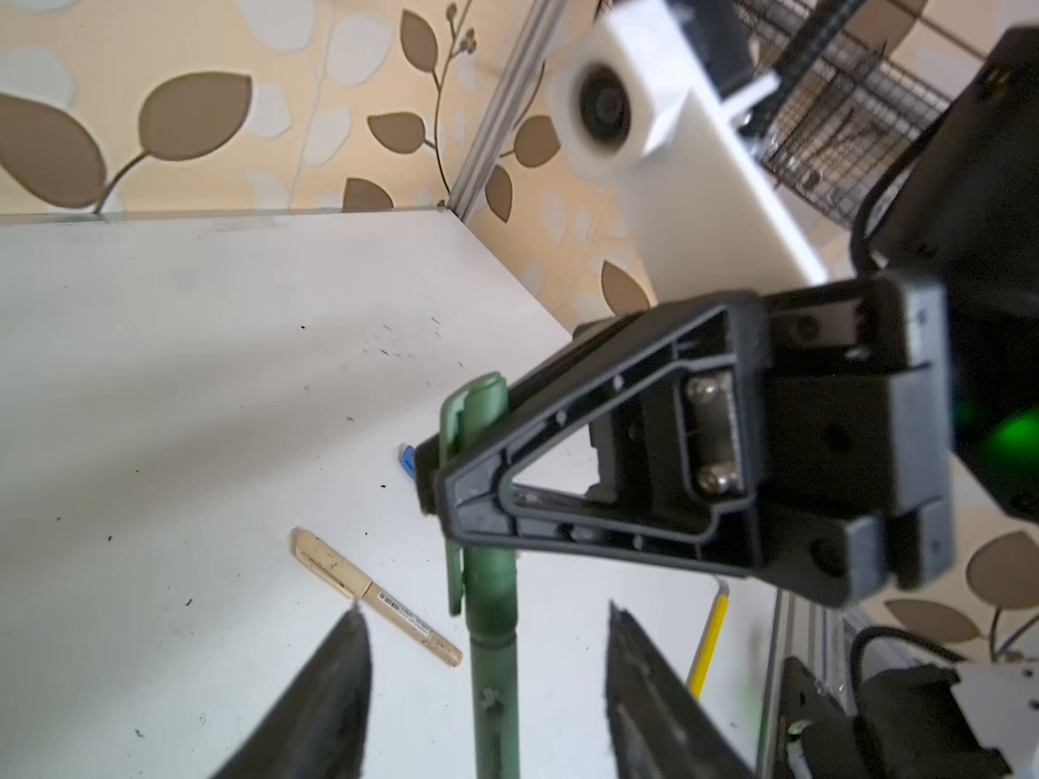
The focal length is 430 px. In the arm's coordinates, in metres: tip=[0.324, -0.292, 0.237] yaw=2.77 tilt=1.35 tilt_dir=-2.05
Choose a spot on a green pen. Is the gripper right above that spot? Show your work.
Green pen: pixel (491, 674)
Going straight down, the gripper lands at: (473, 650)
Gap right in the image ≈ 0.006 m
Gap up in the image ≈ -0.003 m
Image right, in the arm's axes = (cos(yaw), sin(yaw)) = (cos(2.77), sin(2.77)) = (-0.932, 0.363)
Image up, in the arm's axes = (-sin(yaw), cos(yaw)) = (-0.363, -0.932)
Move = gap right × image right + gap up × image up = 0.006 × (-0.932, 0.363) + (-0.003) × (-0.363, -0.932) = (-0.005, 0.005) m
New position = tip + move = (0.324, -0.292) + (-0.005, 0.005) = (0.319, -0.287) m
Length of the move = √((-0.005)² + 0.005²) = 0.007 m
Lined up (within 0.02 m)? 0.007 < 0.02, so yes
